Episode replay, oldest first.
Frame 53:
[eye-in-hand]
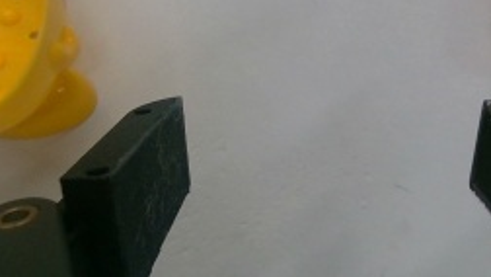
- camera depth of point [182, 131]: 11.0 cm.
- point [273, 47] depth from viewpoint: 20.5 cm.
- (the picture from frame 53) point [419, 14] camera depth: 21.2 cm.
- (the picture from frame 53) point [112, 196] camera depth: 7.7 cm.
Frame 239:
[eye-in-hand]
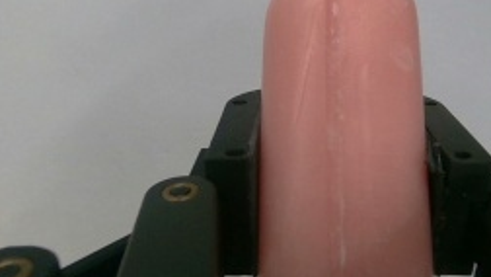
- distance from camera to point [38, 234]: 17.9 cm.
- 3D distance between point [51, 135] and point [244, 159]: 14.0 cm.
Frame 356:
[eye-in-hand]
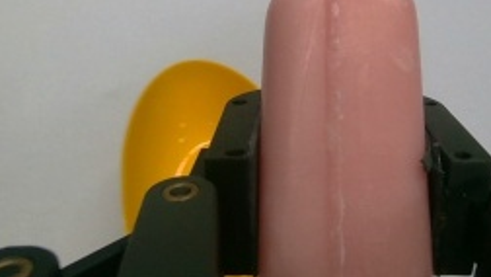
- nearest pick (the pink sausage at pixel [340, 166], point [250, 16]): The pink sausage at pixel [340, 166].
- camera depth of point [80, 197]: 22.0 cm.
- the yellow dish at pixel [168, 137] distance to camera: 19.3 cm.
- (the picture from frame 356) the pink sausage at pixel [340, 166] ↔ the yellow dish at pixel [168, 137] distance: 12.9 cm.
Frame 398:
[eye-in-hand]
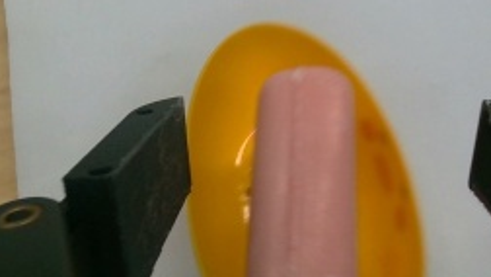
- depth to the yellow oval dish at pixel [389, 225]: 13.7 cm.
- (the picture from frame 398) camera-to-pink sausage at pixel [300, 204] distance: 11.6 cm.
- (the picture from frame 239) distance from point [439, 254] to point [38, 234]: 15.6 cm.
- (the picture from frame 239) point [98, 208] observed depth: 18.1 cm.
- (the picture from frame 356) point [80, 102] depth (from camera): 24.4 cm.
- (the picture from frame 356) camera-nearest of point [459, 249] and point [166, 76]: Point [459, 249].
